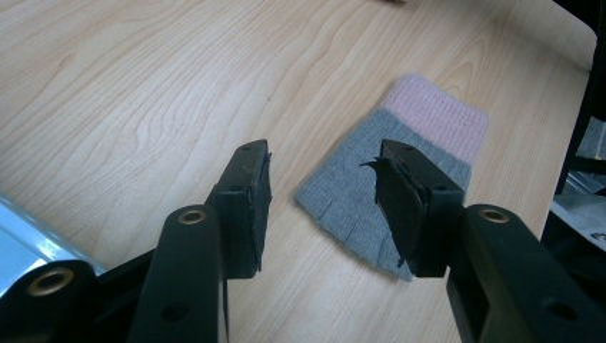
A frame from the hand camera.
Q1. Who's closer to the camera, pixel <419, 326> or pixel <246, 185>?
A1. Pixel <246, 185>

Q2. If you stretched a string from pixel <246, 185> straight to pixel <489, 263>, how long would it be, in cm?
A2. Approx. 5.8 centimeters

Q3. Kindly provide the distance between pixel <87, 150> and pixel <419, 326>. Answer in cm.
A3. Approx. 23.6 centimeters

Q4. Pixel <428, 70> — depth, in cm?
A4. Approx. 28.0 centimeters

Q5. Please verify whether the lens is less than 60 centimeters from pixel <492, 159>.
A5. Yes

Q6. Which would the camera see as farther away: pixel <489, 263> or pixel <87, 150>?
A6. Pixel <87, 150>

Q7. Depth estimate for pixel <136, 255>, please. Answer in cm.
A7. Approx. 17.5 centimeters

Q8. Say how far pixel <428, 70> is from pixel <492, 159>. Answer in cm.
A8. Approx. 9.6 centimeters

